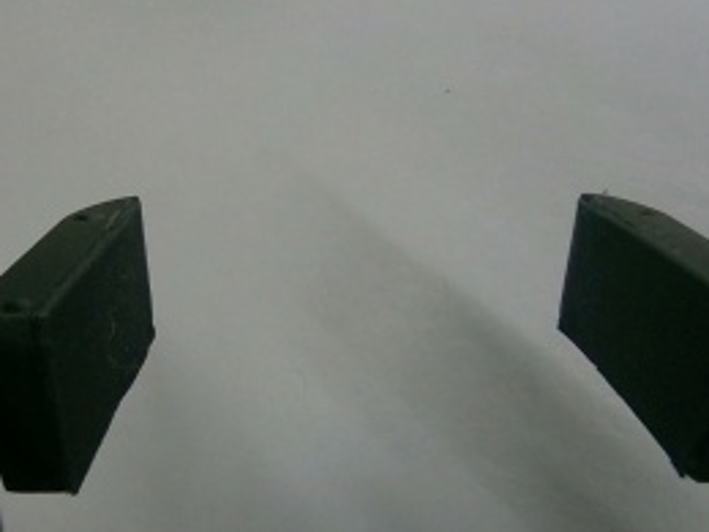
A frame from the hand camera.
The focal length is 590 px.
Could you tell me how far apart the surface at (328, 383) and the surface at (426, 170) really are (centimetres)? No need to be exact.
6 cm
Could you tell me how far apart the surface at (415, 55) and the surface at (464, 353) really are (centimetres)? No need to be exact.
9 cm
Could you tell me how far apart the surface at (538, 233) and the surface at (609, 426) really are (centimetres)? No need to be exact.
4 cm
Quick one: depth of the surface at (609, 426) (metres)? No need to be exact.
0.12 m
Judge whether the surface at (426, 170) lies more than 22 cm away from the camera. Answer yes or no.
no
